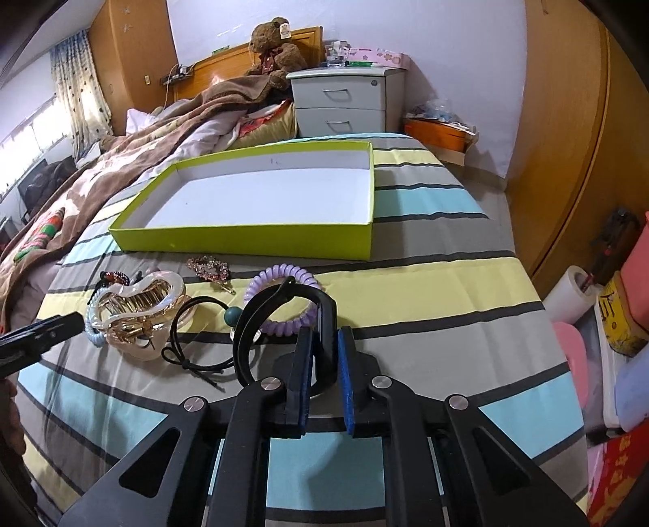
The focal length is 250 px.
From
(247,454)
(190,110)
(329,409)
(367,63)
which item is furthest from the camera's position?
(190,110)

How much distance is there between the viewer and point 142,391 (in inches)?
4.77

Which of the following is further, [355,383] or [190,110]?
[190,110]

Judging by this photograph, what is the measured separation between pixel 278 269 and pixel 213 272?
0.06 m

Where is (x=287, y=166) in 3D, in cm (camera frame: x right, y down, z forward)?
(-4.3, -12.8, 27.9)

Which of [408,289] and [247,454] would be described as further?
[408,289]

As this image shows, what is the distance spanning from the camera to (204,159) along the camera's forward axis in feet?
0.93

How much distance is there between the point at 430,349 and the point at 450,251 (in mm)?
83

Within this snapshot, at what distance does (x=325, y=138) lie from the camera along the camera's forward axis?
0.34 m

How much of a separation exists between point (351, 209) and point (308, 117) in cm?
90.6

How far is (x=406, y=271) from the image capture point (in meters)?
0.17

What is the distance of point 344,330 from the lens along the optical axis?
0.11 meters

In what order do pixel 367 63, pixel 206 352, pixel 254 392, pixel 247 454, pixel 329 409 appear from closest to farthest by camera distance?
pixel 247 454 < pixel 254 392 < pixel 329 409 < pixel 206 352 < pixel 367 63

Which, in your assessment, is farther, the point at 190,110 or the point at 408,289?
the point at 190,110

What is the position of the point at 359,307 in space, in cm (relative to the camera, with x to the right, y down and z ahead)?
(2.2, 2.2, 15.2)

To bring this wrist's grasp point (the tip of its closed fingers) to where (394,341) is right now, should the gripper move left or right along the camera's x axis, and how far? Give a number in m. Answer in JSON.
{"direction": "right", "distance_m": 0.040}

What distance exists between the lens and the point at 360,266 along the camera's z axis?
0.569 feet

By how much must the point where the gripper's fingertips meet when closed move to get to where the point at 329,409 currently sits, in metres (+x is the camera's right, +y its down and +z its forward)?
(0.003, 0.034, -0.015)

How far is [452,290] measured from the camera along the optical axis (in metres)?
0.15

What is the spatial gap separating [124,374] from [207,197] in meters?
0.21

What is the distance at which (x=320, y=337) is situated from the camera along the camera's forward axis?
11.7cm

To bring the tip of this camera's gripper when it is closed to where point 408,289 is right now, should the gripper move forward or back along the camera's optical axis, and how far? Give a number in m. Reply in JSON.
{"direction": "forward", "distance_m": 0.028}

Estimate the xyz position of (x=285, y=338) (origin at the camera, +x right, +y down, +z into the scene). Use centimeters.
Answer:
(-2.2, 3.9, 14.4)

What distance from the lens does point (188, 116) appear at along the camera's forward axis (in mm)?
838

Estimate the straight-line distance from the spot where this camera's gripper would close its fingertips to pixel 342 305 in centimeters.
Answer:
3.2

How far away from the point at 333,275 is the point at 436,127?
109.2 cm

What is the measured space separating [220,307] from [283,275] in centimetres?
5.0
